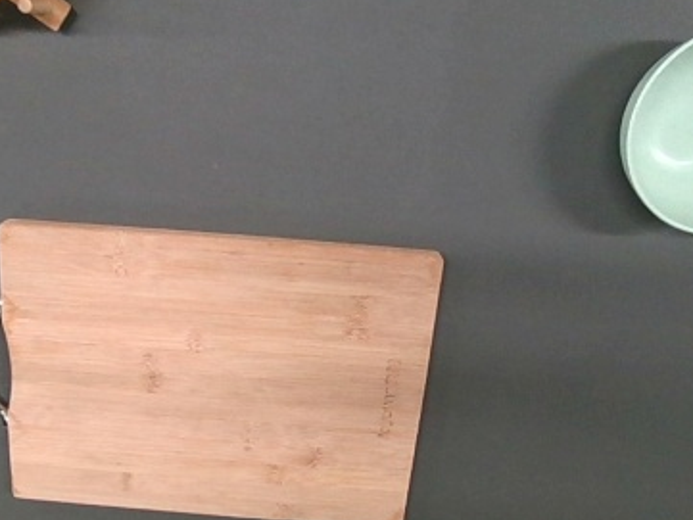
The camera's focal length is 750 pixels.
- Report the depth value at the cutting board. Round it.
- 58 cm.
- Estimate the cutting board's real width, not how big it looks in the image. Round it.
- 33 cm.
